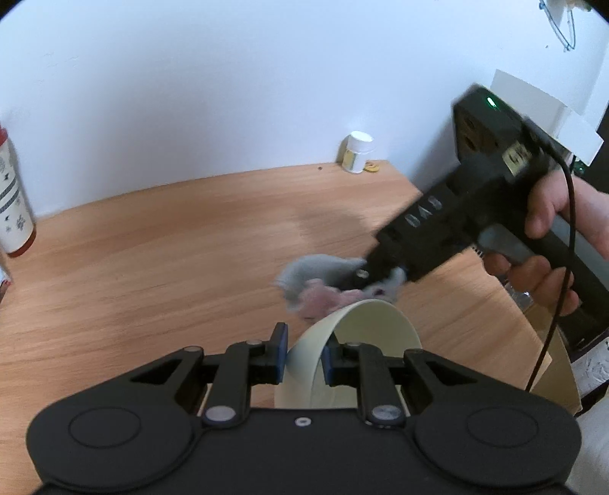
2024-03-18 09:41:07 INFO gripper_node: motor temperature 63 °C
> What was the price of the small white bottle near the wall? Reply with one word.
Unknown
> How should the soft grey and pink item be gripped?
Gently, by its soft body.
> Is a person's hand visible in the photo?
Yes, on the right side.
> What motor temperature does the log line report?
63 °C
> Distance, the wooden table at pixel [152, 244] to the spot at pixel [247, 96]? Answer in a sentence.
It comes to 0.235 m.
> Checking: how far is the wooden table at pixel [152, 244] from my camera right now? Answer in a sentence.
Its depth is about 0.309 m.
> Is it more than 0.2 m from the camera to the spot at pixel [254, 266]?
Yes.
